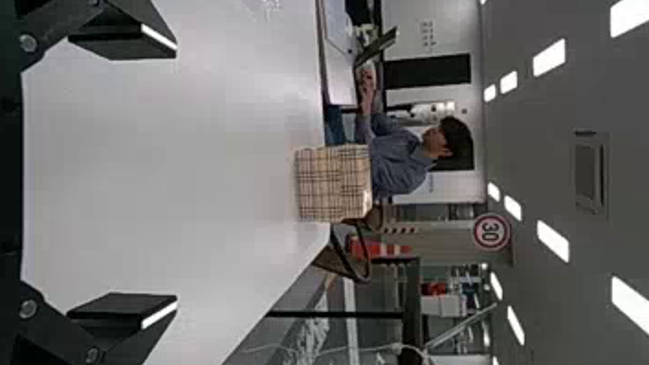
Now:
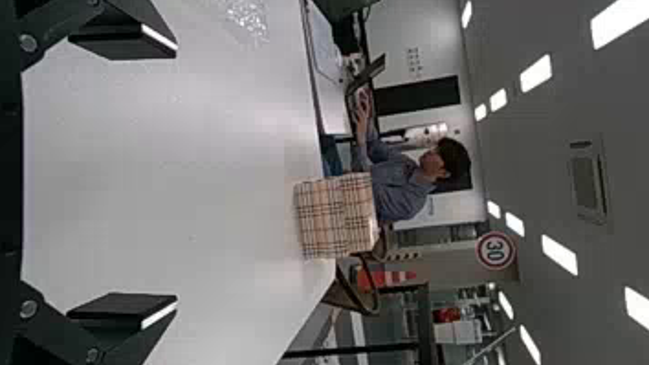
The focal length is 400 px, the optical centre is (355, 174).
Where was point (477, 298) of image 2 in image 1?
[469, 276]
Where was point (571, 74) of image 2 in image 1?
[584, 61]
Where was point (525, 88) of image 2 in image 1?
[537, 72]
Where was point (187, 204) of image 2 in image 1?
[197, 160]
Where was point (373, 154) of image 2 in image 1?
[376, 128]
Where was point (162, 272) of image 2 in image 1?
[172, 218]
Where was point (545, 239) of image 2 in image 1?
[540, 224]
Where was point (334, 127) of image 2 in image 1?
[340, 96]
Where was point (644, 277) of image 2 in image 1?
[634, 270]
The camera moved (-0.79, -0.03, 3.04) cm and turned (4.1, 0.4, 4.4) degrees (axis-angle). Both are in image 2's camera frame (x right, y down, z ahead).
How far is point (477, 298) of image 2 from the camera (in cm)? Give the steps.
Match in image 1: (469, 276)
Lens distortion: small
With the camera's turn undone = (469, 276) rotated by (-4.1, -0.4, -4.4) degrees = (477, 298)
Disparity in x = 477 - 477 = 0 px, too small to triangulate
Estimated depth: about 843.2 cm
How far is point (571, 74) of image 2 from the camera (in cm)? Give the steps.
Match in image 1: (584, 61)
Lens distortion: small
With the camera's turn undone = (584, 61) rotated by (-4.1, -0.4, -4.4) degrees = (568, 75)
Disparity in x = 568 - 571 = -3 px, too small to triangulate
Estimated depth: about 396.3 cm
